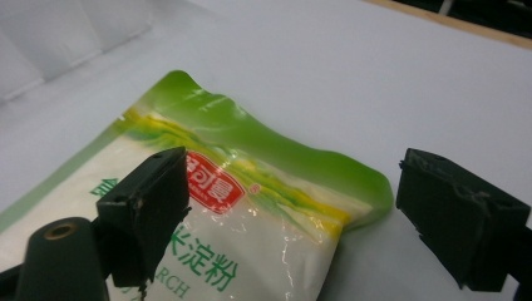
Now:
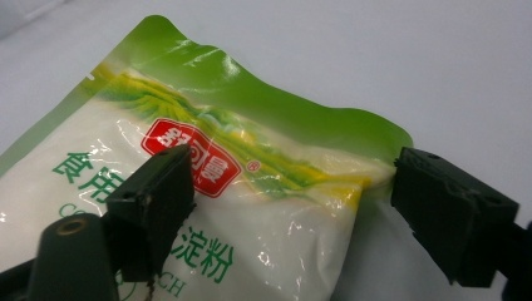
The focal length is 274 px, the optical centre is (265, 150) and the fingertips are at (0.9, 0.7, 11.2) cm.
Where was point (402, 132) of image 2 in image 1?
[380, 177]
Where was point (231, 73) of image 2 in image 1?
[237, 116]
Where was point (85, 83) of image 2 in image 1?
[117, 122]
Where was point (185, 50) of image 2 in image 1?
[199, 98]
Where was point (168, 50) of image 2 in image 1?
[185, 97]
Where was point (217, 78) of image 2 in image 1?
[225, 119]
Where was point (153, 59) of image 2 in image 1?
[172, 104]
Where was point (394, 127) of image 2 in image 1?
[371, 172]
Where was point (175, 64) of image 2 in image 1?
[190, 108]
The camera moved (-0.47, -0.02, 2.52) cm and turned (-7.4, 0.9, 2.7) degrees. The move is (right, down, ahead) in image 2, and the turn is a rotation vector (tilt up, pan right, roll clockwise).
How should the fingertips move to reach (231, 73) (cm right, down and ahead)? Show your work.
Match in image 1: (237, 116)
Lens distortion: small, but the parallax is too slight for a reliable depth
Depth by eye ~ 13.2 cm
Right of the camera = (x - centre x) * depth / focal length = (231 - 265) * 13.2 / 274 = -1.6 cm
Down from the camera = (y - centre y) * depth / focal length = (73 - 150) * 13.2 / 274 = -3.7 cm
Offset = (right, down, depth) - fingertips = (-1.6, -3.7, 13.2) - (0.9, 0.7, 11.2) = (-2.5, -4.4, 2.0) cm
Between the fingers? no
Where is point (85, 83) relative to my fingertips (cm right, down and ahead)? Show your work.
Match in image 1: (117, 122)
Lens distortion: small
With the camera's turn undone = (117, 122) rotated by (7.4, -0.9, -2.7) degrees = (106, 93)
Disparity in x = 106 - 85 = 21 px
Pixels from centre = 106 - 265 = -159 px
Depth = (focal length * move right - pixels from centre * move ahead) / disparity = (274 * (-0.47) - (-159) * 2.52) / 21 = (-128.78 - (-400.68)) / 21 = 271.9 / 21 = 12.9 cm
Right of the camera = (x - centre x) * depth / focal length = (85 - 265) * 12.9 / 274 = -8.5 cm
Down from the camera = (y - centre y) * depth / focal length = (83 - 150) * 12.9 / 274 = -3.2 cm
Offset = (right, down, depth) - fingertips = (-8.5, -3.2, 12.9) - (0.9, 0.7, 11.2) = (-9.4, -3.9, 1.7) cm
Between the fingers? no
